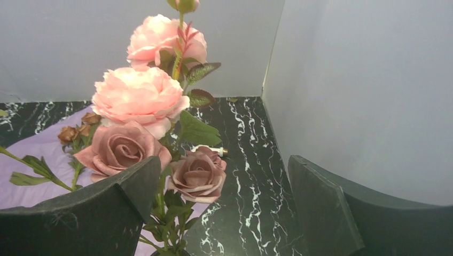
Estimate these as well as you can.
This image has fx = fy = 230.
The gap from the gripper tips to the rusty-brown rose at (197, 178) is around 7.1 centimetres.
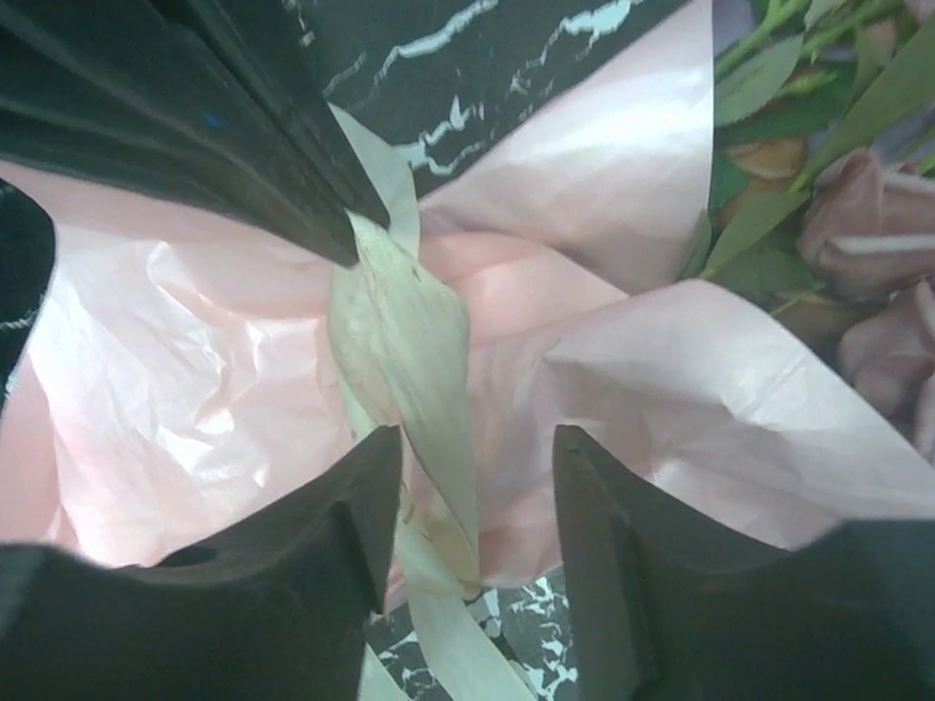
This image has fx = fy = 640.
The gap from the gripper tips to the shiny pink wrapping paper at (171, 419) is around 15.4 centimetres.
